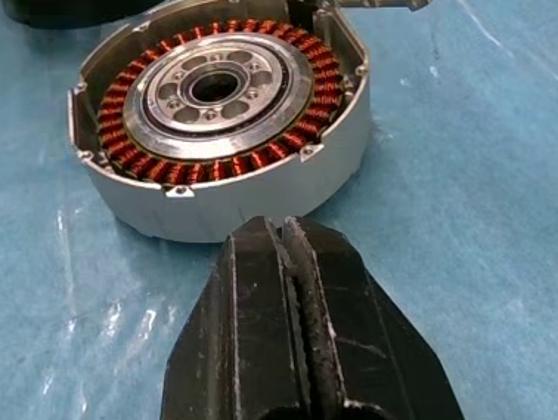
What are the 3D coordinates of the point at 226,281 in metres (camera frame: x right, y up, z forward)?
(-0.007, -0.009, 0.076)

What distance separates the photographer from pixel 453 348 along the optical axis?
5.64 inches

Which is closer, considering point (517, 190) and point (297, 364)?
point (297, 364)

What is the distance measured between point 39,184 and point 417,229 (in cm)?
12.4

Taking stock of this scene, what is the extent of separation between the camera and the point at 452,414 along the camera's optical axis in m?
0.064

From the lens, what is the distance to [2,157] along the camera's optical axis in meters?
0.204

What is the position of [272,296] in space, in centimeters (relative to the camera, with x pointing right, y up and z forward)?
(-0.1, -1.1, 7.4)

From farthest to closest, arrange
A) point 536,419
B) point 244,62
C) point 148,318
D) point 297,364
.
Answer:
point 244,62 → point 148,318 → point 536,419 → point 297,364

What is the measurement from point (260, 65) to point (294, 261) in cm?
11.1

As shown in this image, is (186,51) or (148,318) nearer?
(148,318)

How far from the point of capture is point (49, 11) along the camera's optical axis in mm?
229

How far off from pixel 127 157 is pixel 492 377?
0.108m

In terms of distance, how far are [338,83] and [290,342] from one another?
0.392ft

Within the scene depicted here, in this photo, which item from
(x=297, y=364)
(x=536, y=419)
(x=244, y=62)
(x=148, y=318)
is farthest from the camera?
(x=244, y=62)

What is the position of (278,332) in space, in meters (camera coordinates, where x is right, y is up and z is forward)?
(0.000, -0.014, 0.068)

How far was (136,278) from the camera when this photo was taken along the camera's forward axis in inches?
6.49

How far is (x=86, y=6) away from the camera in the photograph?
0.229 meters

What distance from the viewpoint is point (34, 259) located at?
0.173m

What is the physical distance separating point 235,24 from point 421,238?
9.6cm

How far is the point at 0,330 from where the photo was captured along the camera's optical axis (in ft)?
0.519

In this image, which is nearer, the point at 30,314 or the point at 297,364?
the point at 297,364

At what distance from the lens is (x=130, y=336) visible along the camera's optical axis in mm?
154

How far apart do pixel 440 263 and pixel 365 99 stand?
48 millimetres
